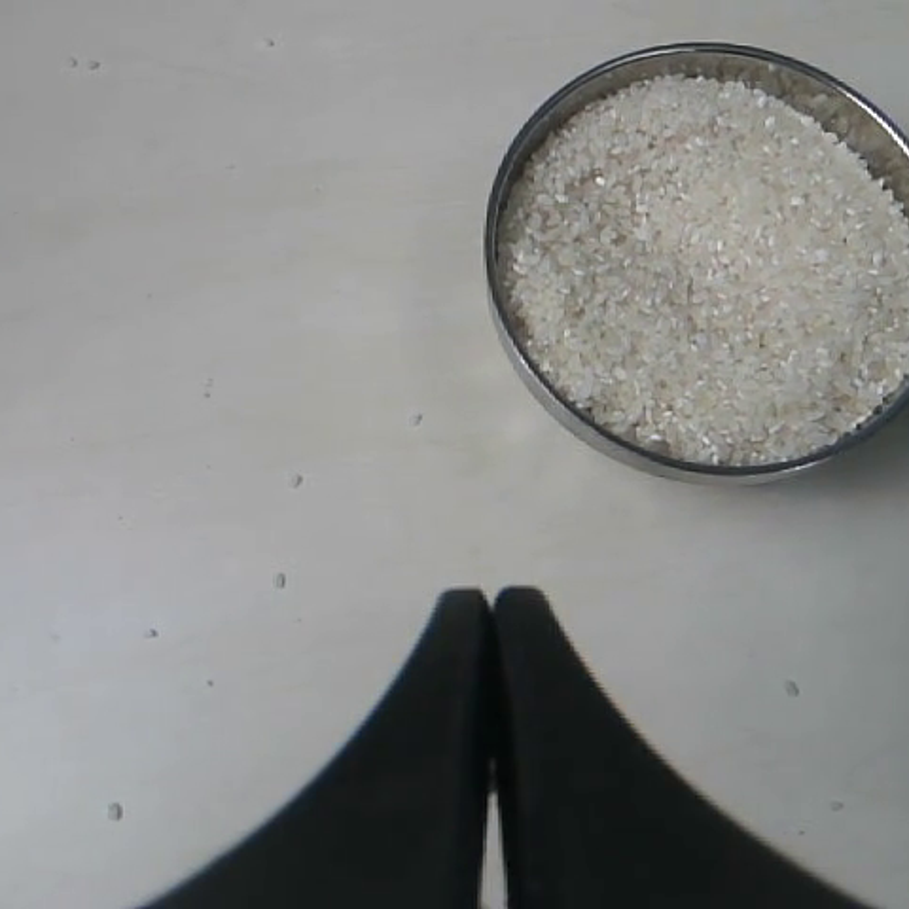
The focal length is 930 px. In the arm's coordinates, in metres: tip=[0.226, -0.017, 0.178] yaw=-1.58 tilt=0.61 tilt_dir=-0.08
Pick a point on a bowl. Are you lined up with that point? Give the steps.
Bowl: pixel (809, 89)
Spot straight below the gripper: (452, 653)
Gap right in the picture ≈ 0.107 m
Gap up in the picture ≈ 0.172 m
Picture right, in the arm's axes = (cos(yaw), sin(yaw)) = (cos(-1.58), sin(-1.58)) = (-0.009, -1.000)
Picture up, in the arm's axes = (-sin(yaw), cos(yaw)) = (1.000, -0.009)
Move = gap right · picture right + gap up · picture up = 0.107 · (-0.009, -1.000) + 0.172 · (1.000, -0.009) = (0.171, -0.109) m
Target = tip + move = (0.226, -0.017) + (0.171, -0.109) = (0.397, -0.126) m
Distance to move = √(0.171² + (-0.109)²) = 0.203 m
Lined up (within 0.02 m)? 0.203 ≥ 0.02, so no
